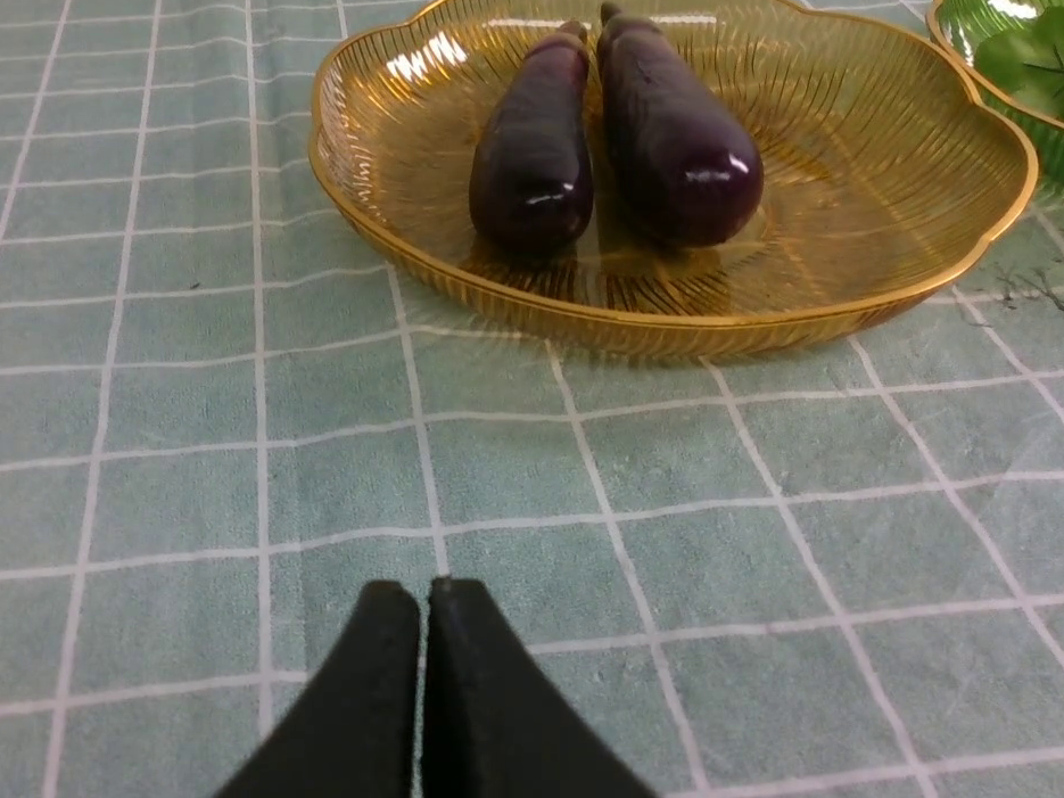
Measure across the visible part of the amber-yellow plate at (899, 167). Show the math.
Physical size ≈ 23.9 cm
Opposite edges: (313, 168), (1038, 168)
Size in pixels = 1038 - 313 = 725 px
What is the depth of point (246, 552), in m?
0.274
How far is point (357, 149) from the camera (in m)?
0.396
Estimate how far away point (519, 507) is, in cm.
28.4
